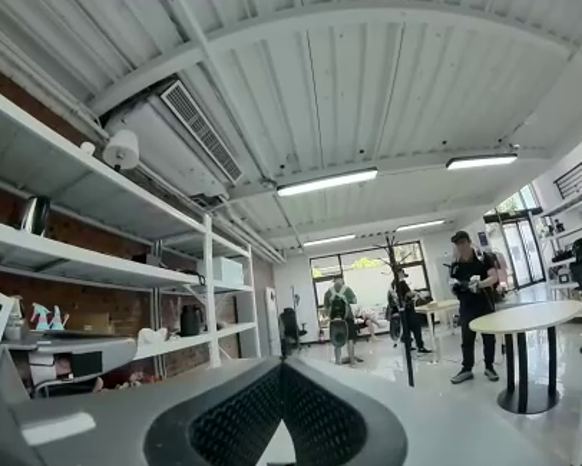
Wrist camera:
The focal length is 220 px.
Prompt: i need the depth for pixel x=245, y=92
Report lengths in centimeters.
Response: About 165.0 centimeters.

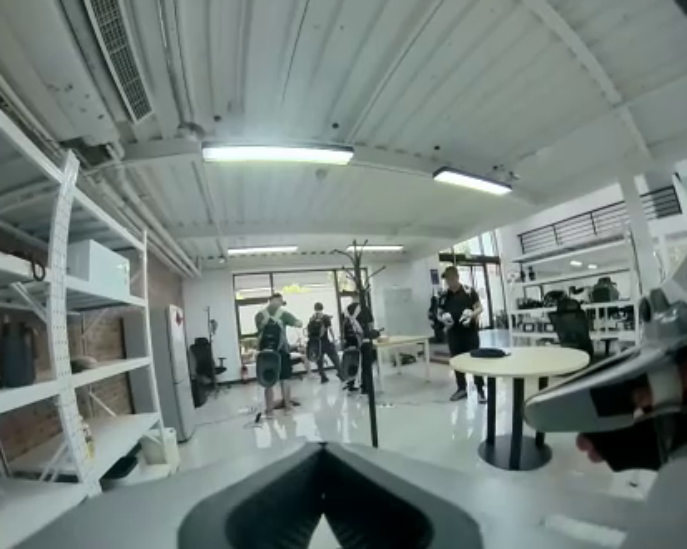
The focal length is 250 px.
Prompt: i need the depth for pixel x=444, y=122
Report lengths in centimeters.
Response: About 221.9 centimeters.

